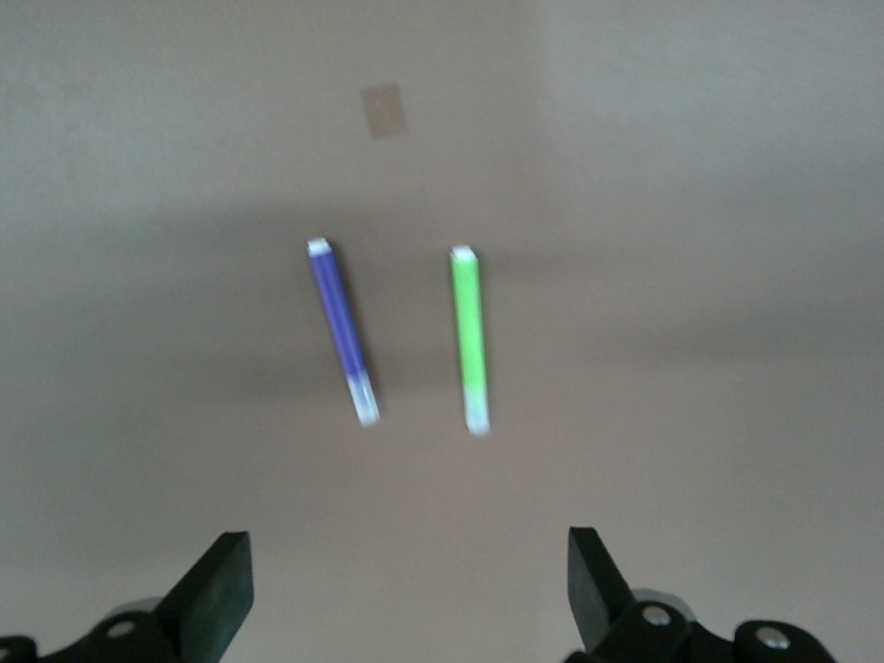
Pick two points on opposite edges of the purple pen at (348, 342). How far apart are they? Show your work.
Actual size ≈ 13.9 cm
Edge pixels: (317, 239), (373, 423)
Apparent size = √((373 − 317)² + (423 − 239)²) = 192 px
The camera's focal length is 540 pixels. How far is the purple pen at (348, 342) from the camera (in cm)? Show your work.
Depth = focal length × actual size ÷ apparent size = 540 × 13.9 ÷ 192 = 39.1 cm
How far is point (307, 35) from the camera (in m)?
0.315
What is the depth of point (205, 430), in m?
0.404
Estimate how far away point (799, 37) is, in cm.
31.0
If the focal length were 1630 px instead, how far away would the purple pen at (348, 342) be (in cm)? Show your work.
Depth = focal length × actual size ÷ apparent size = 1630 × 13.9 ÷ 192 = 118.0 cm
